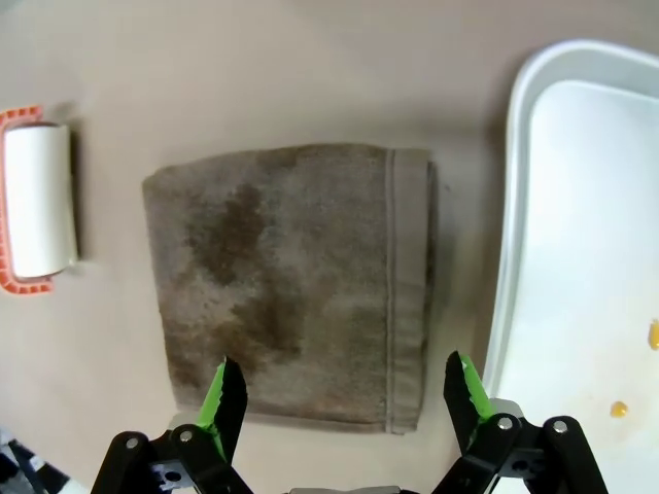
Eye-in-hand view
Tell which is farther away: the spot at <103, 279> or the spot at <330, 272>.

The spot at <103, 279>

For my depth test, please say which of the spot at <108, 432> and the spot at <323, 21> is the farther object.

The spot at <108, 432>

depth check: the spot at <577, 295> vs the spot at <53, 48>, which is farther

The spot at <53, 48>

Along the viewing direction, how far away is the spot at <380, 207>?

179 mm

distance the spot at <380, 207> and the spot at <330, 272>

43 mm

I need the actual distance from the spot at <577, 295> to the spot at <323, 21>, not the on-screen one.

204 mm

